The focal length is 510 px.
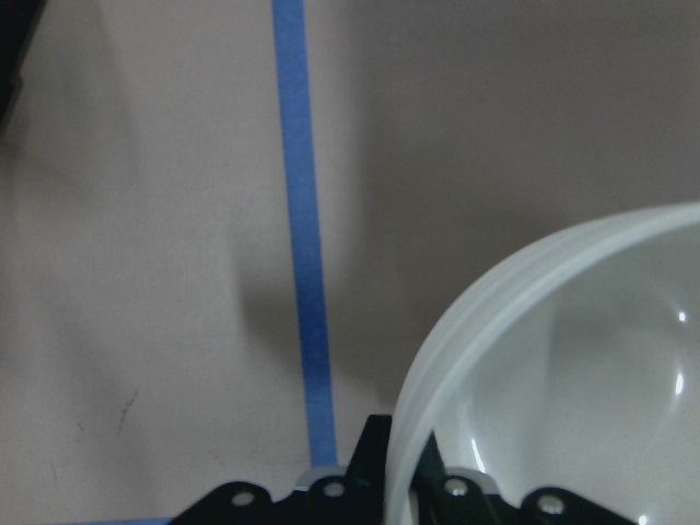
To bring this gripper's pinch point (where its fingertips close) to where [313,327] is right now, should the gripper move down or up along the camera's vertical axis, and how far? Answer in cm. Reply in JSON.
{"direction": "up", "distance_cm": 3.5}

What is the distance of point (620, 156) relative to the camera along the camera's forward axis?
0.572ft

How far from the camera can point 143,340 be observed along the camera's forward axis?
7.14 inches

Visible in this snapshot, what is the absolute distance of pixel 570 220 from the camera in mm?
178

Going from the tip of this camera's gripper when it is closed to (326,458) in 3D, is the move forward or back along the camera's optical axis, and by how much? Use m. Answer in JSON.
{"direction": "forward", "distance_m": 0.032}

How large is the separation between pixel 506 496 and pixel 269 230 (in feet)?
0.421

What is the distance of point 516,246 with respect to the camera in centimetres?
17.9

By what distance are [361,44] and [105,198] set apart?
9.9 centimetres

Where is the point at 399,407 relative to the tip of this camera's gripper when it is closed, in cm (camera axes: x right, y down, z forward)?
(0.1, -1.6, -1.4)

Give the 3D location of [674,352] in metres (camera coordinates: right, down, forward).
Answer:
(0.113, 0.031, 0.178)

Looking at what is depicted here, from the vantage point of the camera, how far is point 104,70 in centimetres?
16.3

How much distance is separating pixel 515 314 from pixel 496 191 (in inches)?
1.98

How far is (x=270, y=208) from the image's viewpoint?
17.3 centimetres

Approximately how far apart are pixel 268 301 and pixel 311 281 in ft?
0.055

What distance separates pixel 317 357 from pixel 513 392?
0.071 meters

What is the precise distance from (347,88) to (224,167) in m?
0.049

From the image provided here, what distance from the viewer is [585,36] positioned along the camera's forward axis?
16.6cm

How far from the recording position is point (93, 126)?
167mm

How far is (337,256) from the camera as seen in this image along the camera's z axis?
178 mm

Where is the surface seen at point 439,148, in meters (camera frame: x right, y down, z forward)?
(0.029, -0.039, 0.171)

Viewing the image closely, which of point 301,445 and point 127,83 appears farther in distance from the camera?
point 301,445

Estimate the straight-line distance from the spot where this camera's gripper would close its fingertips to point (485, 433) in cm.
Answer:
4.2

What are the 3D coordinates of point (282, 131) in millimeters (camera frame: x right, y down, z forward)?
(-23, -44, 169)
